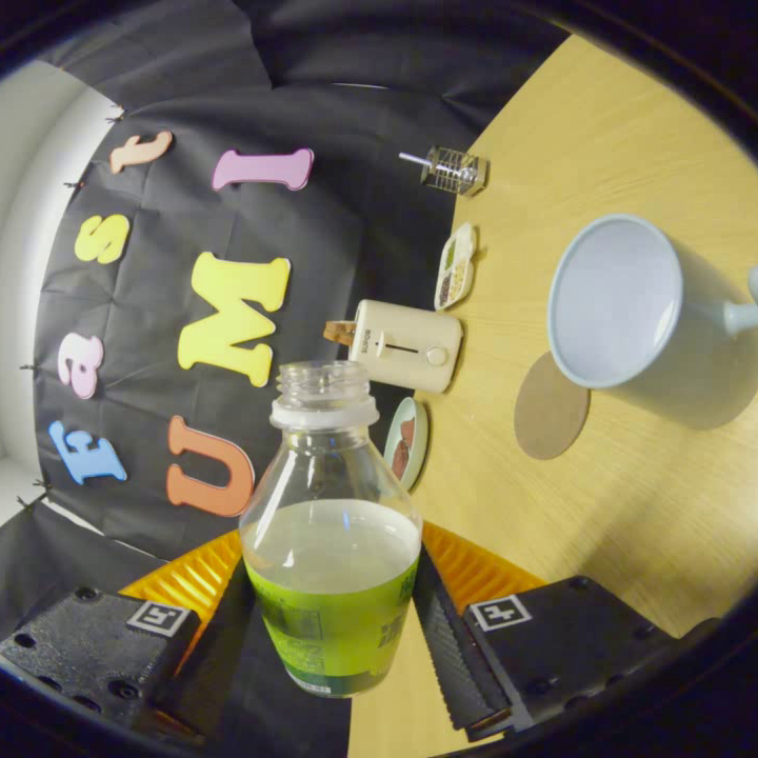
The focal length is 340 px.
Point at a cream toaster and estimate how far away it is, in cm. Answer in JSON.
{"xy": [409, 344], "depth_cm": 46.8}
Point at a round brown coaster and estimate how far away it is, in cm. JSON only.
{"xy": [550, 409], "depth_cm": 25.1}
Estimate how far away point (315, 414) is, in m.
0.101
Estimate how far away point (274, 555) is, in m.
0.093
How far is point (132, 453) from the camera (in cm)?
92.9
